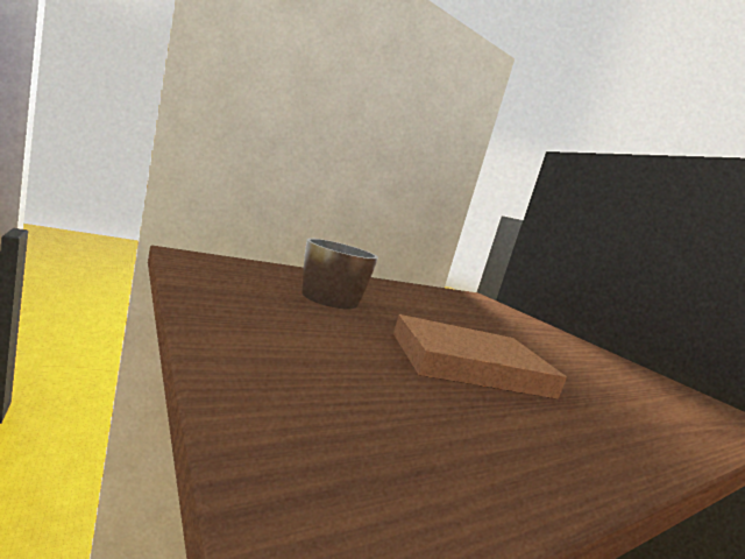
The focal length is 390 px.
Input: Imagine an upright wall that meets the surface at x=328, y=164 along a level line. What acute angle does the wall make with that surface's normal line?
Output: 90°
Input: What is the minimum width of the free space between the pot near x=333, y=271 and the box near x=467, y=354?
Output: 79 mm
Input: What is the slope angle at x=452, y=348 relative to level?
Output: 1°
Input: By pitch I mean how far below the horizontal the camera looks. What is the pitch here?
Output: 11°
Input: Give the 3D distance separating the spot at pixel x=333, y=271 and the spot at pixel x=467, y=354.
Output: 202 mm
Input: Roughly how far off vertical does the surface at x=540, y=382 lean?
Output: 0°
